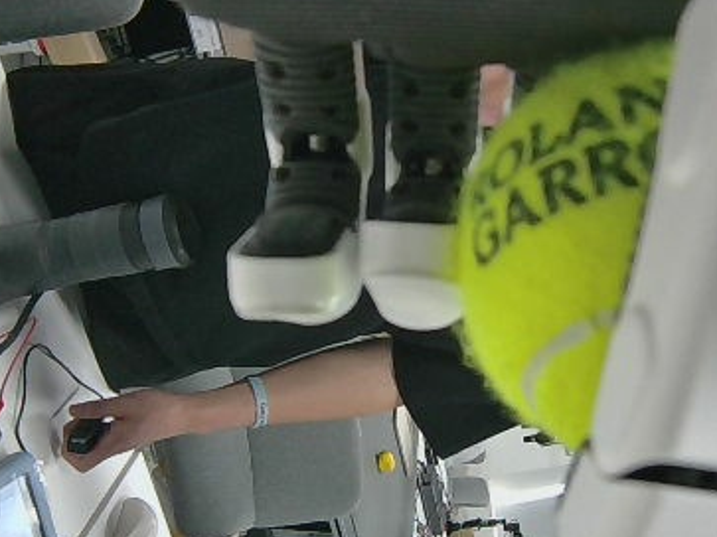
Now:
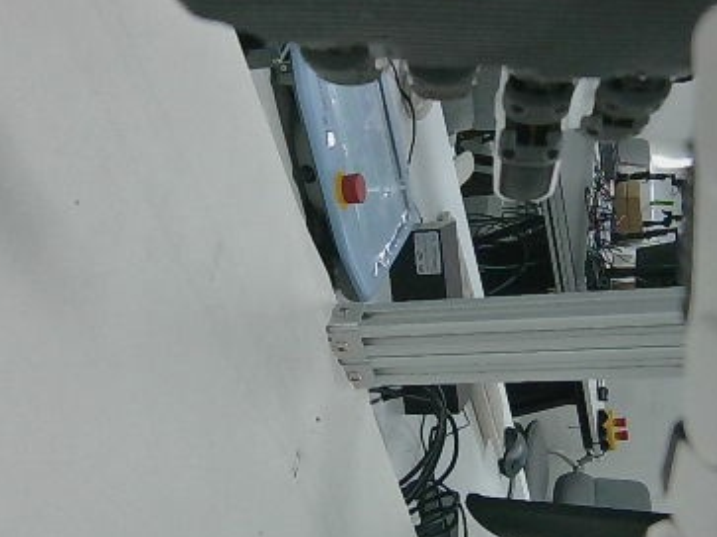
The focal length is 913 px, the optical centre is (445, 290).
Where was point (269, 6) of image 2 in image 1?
on the gripper
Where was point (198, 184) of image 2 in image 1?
out of view
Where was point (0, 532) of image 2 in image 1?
out of view
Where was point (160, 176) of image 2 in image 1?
out of view
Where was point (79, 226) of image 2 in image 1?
out of view
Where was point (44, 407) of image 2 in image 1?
out of view
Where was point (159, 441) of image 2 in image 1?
out of view
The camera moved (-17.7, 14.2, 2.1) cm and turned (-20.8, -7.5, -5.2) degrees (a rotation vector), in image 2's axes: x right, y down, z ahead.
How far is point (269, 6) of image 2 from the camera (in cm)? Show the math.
Match in image 1: it moves with the camera, so can't triangulate
Depth by eye ≈ 10.0 cm
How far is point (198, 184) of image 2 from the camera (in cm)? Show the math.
Match in image 1: out of view, so can't triangulate
Depth by eye ≈ 55.7 cm
